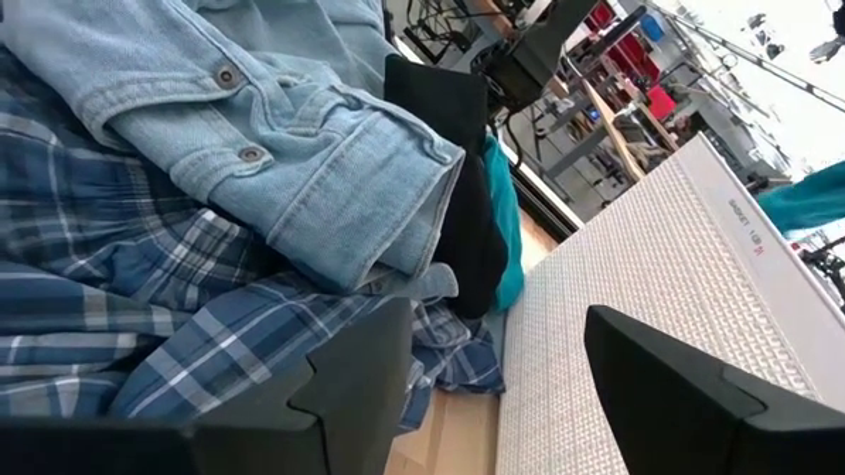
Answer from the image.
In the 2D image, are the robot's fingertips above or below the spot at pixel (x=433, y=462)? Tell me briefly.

The robot's fingertips appear above the spot at pixel (x=433, y=462) in the 2D image.

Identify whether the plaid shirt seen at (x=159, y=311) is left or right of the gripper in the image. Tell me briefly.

Left, no doubt.

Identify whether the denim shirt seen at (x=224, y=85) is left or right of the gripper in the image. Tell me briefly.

Left, no doubt.

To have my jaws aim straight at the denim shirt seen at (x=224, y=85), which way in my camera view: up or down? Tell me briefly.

Up in the wrist-cam view.

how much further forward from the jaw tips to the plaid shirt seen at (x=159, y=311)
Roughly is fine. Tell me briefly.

Roughly 41mm ahead of the tips.

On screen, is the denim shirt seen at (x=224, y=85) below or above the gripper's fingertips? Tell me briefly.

In the picture, the denim shirt seen at (x=224, y=85) is above the gripper's fingertips.

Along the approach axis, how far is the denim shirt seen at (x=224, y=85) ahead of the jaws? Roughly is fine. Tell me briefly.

Something like 96mm.

